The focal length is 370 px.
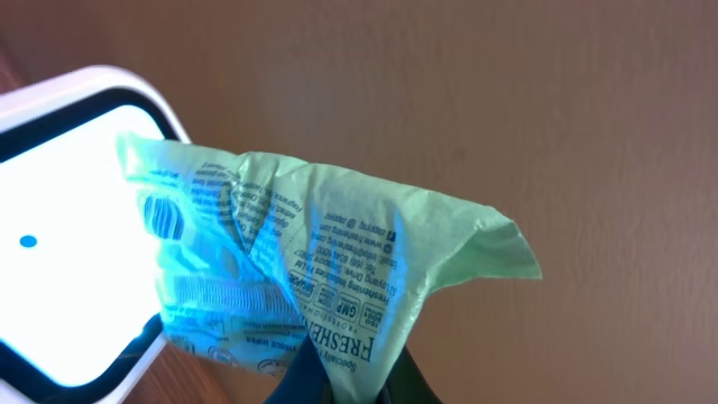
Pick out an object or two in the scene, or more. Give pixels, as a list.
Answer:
- packet (325, 258)

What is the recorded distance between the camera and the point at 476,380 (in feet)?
0.825

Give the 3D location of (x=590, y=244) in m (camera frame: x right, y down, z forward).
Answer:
(0.136, 0.025, 0.209)

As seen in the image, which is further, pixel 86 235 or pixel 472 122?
pixel 472 122

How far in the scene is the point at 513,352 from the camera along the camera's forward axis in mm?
242

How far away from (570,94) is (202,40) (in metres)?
0.182

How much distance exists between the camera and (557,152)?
0.190 metres

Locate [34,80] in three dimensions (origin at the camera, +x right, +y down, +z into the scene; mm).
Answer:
(-165, -62, 185)

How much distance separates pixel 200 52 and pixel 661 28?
21.7 cm

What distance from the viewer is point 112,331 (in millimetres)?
114

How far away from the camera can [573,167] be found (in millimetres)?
193

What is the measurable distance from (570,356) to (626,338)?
0.036 meters

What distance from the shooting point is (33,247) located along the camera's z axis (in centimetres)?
9.7

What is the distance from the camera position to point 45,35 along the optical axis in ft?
0.573

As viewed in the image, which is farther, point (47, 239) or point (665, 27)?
point (665, 27)

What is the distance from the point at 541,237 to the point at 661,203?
0.214 ft

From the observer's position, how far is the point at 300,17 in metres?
0.169
